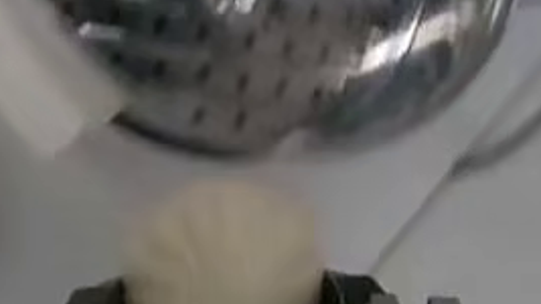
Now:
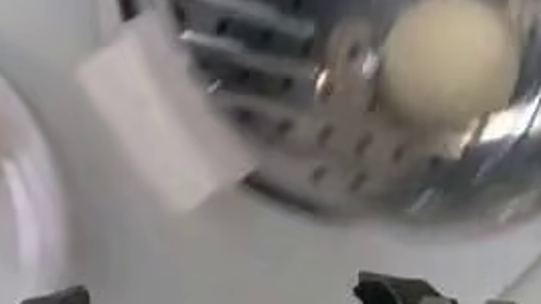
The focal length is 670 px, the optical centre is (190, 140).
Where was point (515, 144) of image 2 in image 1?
[395, 73]
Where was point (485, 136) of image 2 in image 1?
[365, 67]
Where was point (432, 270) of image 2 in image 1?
[333, 212]
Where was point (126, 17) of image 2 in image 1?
out of view
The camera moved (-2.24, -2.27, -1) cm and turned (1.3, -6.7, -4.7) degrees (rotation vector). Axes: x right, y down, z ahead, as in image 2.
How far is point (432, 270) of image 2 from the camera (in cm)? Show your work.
Same point in image 1: (333, 212)
Lens distortion: small
Without the rotation = (333, 212) rotated by (-1.3, 6.7, 4.7) degrees = (411, 245)
Disparity in y = 245 − 270 = -25 px
Pixels from centre = 245 − 140 = 105 px
Depth = (focal length × move down − pixels from centre × move ahead) / disparity = (670 × (-2.27) − 105 × (-1)) / (-25) = (-1520.9 − (-105)) / (-25) = -1415.9 / (-25) = 56.6 cm
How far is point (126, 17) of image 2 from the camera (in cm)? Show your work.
Same point in image 1: out of view, so can't triangulate
Depth ≈ 33.6 cm
